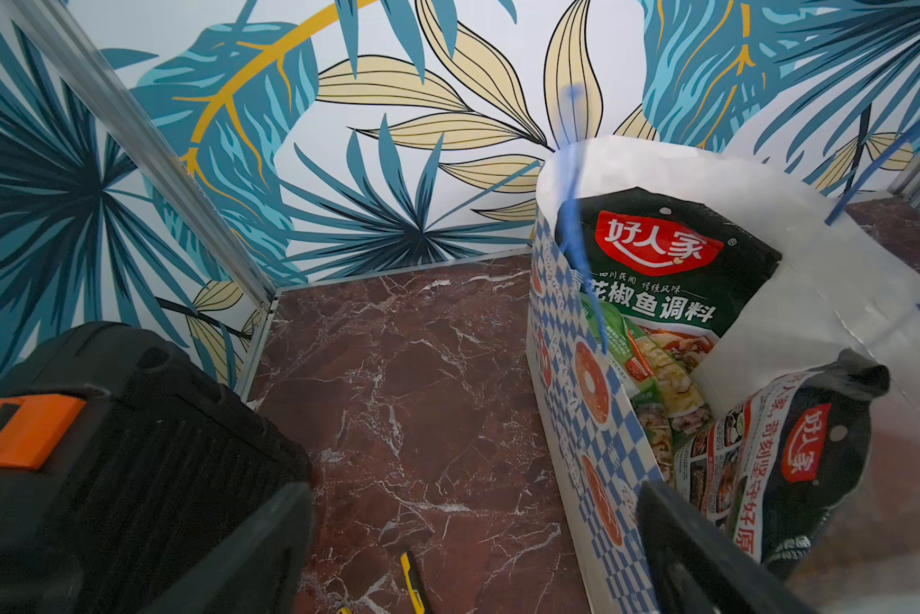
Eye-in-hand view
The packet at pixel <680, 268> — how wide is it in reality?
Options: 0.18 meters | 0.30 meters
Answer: 0.18 meters
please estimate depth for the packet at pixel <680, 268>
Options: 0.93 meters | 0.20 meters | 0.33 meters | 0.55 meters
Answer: 0.33 meters
